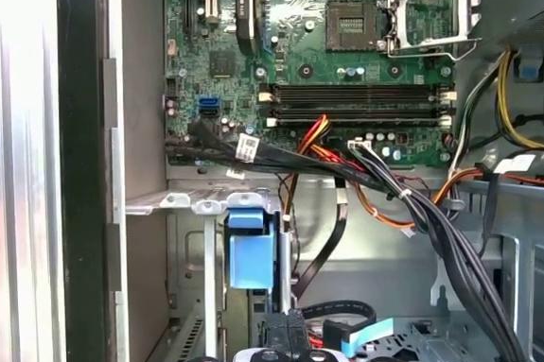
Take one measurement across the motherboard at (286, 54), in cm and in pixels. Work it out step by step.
Physical span ≈ 23.1 cm
Opposite edges: (166, 54), (446, 54)
Span in pixels = 446 - 166 = 280 px
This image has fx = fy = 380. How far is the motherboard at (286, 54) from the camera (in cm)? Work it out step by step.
Depth = focal length · physical span / span in pixels = 380 · 23.1 / 280 = 31.4 cm
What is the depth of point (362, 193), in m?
0.303
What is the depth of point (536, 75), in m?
0.324
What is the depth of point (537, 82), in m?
0.325
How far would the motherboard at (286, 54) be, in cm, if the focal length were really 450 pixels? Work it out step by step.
Depth = focal length · physical span / span in pixels = 450 · 23.1 / 280 = 37.1 cm
